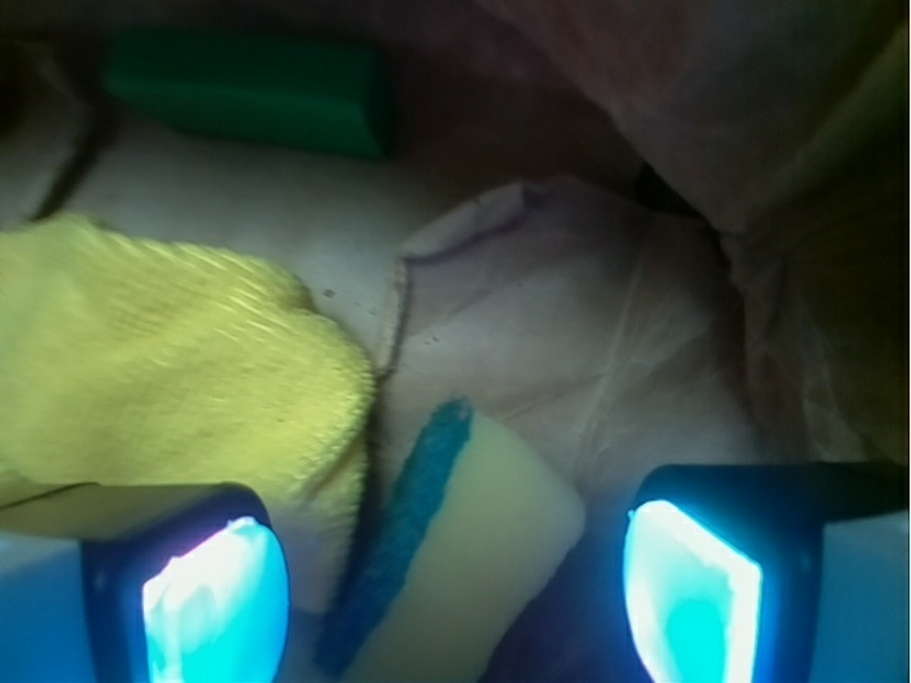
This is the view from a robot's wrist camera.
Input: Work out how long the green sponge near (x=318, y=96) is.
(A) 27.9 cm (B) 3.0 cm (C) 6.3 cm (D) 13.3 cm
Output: (C)
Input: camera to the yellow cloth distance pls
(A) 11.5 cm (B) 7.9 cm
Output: (B)
